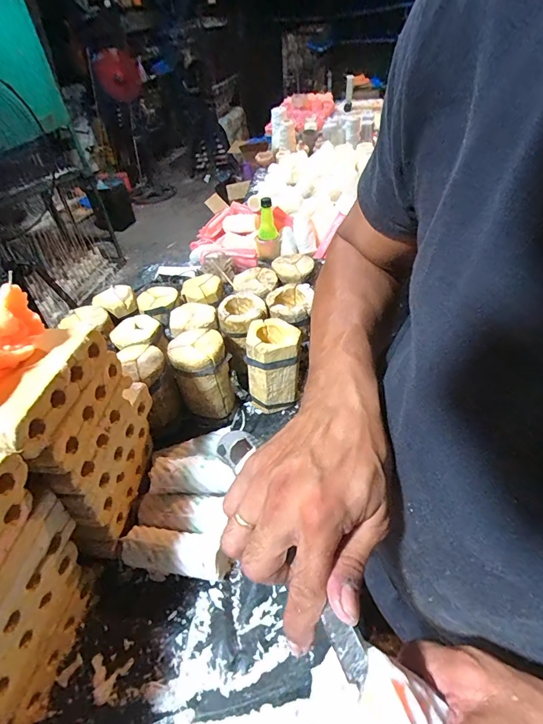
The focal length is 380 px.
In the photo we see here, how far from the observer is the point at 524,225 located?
166 millimetres

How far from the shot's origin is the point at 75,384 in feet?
1.331

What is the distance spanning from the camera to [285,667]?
43.6cm

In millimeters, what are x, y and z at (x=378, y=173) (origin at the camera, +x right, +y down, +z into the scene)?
(86, -152, 304)

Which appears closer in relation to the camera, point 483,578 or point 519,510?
point 519,510

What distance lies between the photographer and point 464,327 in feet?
0.644

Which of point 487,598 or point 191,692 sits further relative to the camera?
point 191,692

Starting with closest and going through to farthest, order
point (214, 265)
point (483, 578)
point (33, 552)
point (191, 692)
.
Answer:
point (483, 578)
point (33, 552)
point (191, 692)
point (214, 265)

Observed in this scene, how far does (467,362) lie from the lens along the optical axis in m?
0.196

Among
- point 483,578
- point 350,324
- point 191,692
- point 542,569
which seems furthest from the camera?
point 191,692

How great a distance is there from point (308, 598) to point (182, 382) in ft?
1.518

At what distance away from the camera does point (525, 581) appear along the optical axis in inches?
7.42

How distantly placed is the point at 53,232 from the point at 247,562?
261.8 centimetres

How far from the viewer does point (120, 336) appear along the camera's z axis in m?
0.658

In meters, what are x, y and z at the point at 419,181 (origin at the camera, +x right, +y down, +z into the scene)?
(0.094, -0.114, 0.238)

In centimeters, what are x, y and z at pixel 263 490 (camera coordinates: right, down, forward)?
(-0.5, 8.1, 23.8)

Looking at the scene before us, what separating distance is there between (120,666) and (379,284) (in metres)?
0.531

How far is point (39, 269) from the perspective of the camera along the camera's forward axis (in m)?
1.698

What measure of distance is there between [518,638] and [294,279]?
2.050ft

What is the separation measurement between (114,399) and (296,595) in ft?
1.138

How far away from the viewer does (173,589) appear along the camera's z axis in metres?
0.509

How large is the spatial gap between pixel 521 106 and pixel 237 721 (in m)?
0.572

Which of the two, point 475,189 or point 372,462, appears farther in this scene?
point 372,462
